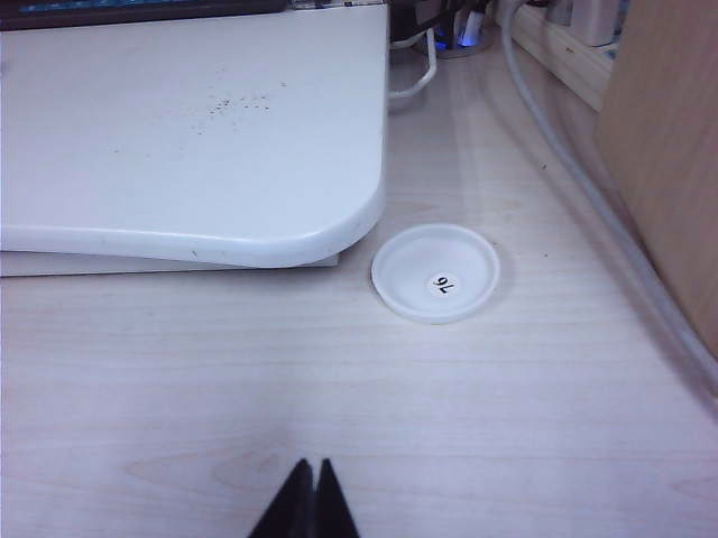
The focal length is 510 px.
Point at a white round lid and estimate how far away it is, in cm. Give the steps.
Position in the image: (434, 274)
Endpoints: (370, 272), (500, 272)
Apparent size = 500 - 370 = 130 px
Real size ≈ 7.0 cm
Depth = focal length * real size / apparent size = 510 * 7.0 / 130 = 27.5 cm
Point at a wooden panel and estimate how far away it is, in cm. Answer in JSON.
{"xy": [668, 146], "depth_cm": 25.1}
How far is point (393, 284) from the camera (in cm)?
27.8
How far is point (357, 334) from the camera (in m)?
0.259
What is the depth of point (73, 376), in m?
0.253
